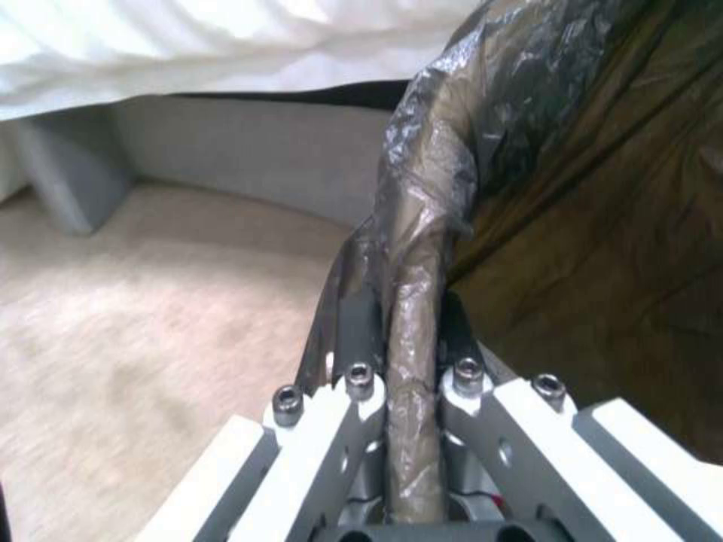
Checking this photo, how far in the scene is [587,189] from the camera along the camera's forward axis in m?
0.189

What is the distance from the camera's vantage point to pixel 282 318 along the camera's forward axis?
19.96 inches

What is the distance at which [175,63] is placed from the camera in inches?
14.35

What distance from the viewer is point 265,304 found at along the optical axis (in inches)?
20.51

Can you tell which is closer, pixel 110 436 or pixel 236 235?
pixel 110 436

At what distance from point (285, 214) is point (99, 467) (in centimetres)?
36.2

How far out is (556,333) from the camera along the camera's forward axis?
0.220 meters

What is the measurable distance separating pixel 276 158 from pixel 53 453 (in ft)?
1.268

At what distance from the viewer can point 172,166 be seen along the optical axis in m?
0.630

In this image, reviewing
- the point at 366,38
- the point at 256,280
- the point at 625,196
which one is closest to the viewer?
the point at 625,196

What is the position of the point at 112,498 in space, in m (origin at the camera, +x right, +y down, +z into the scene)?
(-0.257, 0.174, 0.377)

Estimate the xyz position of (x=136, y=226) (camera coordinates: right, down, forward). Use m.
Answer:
(-0.392, -0.062, 0.638)

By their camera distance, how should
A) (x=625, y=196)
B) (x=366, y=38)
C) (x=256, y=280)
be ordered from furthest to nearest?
1. (x=256, y=280)
2. (x=366, y=38)
3. (x=625, y=196)

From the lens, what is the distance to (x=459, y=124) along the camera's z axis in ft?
0.416

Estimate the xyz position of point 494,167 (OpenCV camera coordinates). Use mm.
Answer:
(50, -30, 140)

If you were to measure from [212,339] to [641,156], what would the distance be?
472 mm

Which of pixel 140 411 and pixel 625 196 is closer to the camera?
pixel 625 196

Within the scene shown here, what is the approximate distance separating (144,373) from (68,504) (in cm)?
12.4

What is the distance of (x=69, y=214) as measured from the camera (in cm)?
59.4

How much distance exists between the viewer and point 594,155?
0.182m

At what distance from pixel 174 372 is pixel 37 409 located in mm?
160

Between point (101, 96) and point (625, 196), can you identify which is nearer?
point (625, 196)

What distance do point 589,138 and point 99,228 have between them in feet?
2.388
